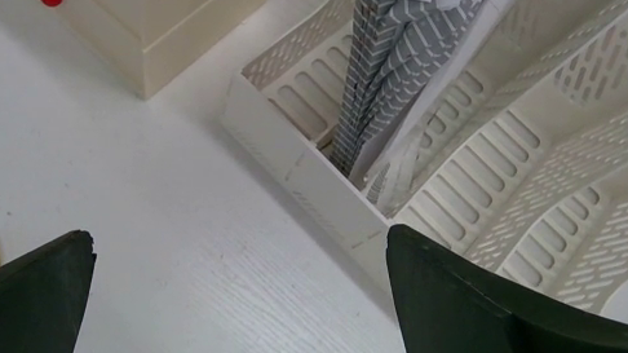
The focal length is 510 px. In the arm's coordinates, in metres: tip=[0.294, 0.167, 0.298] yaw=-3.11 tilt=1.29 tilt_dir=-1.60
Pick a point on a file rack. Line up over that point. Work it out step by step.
File rack: at (513, 155)
Spot straight below the gripper: (183, 336)
Error right in the picture ~ 0.318 m
Error up in the picture ~ 0.172 m
Picture right, in the arm's axes = (cos(yaw), sin(yaw)) = (cos(-3.11), sin(-3.11)) = (-1.000, -0.032)
Picture up, in the arm's axes = (-sin(yaw), cos(yaw)) = (0.032, -1.000)
Move = error right * picture right + error up * picture up = 0.318 * (-1.000, -0.032) + 0.172 * (0.032, -1.000) = (-0.312, -0.182) m
New position = tip + move = (0.294, 0.167) + (-0.312, -0.182) = (-0.018, -0.015) m
Distance to move = sqrt((-0.312)**2 + (-0.182)**2) = 0.361 m
Lined up already (within 0.02 m)? 0.361 >= 0.02, so no
